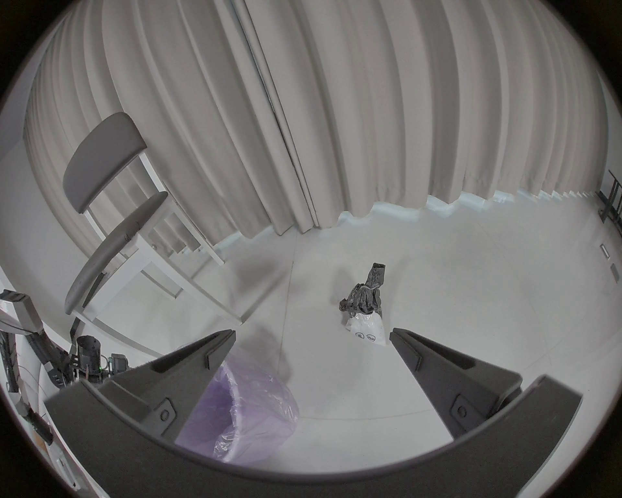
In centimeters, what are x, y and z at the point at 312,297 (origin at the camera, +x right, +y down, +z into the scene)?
(0.8, 15.2, 52.8)

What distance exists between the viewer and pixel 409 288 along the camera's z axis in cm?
44.9

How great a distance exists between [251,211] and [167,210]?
372 mm

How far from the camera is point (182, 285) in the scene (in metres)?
0.346

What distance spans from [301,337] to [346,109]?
2.258 feet

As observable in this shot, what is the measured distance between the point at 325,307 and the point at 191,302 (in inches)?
24.26

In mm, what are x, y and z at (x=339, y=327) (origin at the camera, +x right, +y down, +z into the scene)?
(79, 214, 437)

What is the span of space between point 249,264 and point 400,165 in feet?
2.432

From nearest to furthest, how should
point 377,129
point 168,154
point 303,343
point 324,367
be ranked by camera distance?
1. point 324,367
2. point 303,343
3. point 377,129
4. point 168,154

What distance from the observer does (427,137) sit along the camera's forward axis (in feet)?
1.388

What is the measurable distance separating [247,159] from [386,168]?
0.526 m

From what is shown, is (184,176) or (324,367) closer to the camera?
(324,367)

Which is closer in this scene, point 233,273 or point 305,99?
point 305,99

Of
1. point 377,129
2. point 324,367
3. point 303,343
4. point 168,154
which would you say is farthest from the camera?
point 168,154

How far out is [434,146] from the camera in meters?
0.475

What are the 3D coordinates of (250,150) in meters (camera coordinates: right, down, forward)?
(-0.212, -0.352, 0.527)

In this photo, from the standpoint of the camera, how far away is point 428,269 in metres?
0.467

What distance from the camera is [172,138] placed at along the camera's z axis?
0.524 metres

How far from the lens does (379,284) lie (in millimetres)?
341

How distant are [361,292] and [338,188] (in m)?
0.464

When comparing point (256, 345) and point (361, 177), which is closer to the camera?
point (256, 345)

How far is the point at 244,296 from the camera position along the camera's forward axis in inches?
23.88

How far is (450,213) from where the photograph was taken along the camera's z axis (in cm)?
59.5
